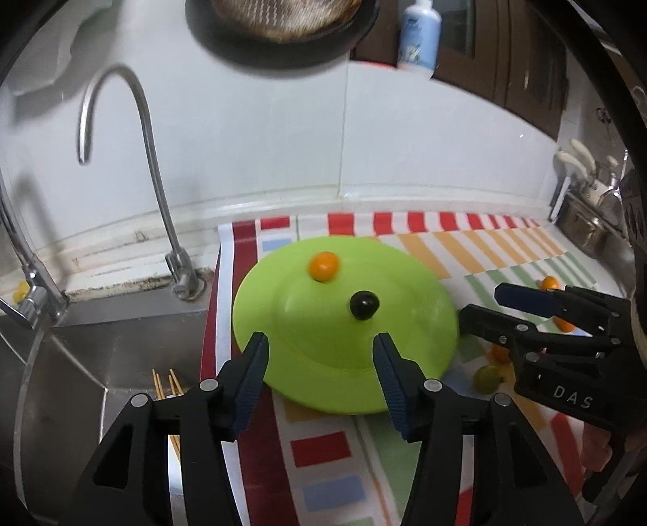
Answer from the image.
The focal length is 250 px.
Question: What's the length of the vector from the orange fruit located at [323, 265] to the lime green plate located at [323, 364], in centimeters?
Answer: about 10.7 centimeters

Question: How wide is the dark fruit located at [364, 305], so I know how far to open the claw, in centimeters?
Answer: about 2.6 centimeters

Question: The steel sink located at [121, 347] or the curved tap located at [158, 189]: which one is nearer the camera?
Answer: the curved tap

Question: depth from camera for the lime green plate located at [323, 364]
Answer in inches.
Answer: about 7.8 inches

